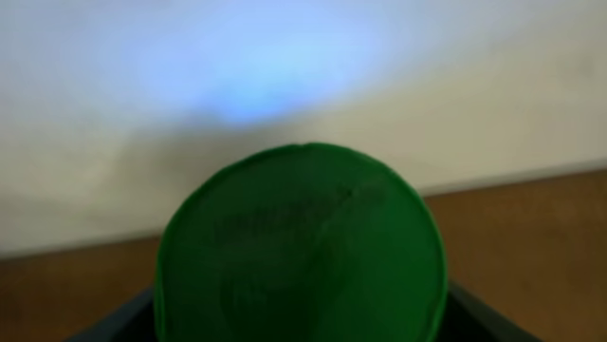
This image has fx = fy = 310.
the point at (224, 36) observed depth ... 14.9 centimeters
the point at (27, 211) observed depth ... 29.6 centimeters
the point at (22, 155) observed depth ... 22.6 centimeters
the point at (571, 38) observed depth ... 14.9 centimeters
